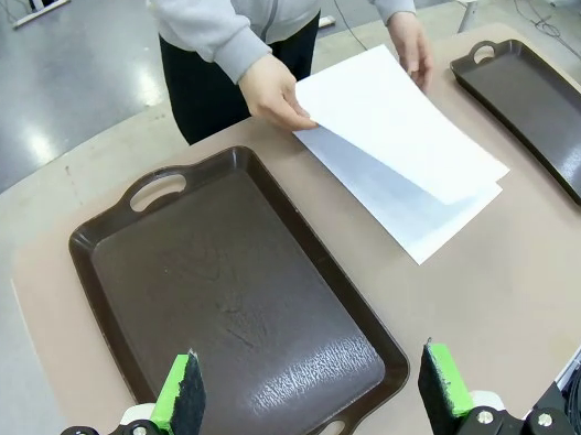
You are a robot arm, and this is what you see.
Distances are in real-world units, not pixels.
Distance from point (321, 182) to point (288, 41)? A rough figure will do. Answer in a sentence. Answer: The Euclidean distance from point (288, 41) to point (321, 182) measures 0.36 m.
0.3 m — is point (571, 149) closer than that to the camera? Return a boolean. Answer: False
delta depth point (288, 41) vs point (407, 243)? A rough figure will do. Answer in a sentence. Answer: From the viewpoint, point (288, 41) is farther than point (407, 243) by approximately 0.23 m.
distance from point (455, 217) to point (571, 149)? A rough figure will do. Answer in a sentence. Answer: The estimated distance from point (571, 149) to point (455, 217) is 0.35 m.
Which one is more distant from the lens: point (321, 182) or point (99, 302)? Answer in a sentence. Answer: Of the two, point (321, 182) and point (99, 302), the farther is point (321, 182).
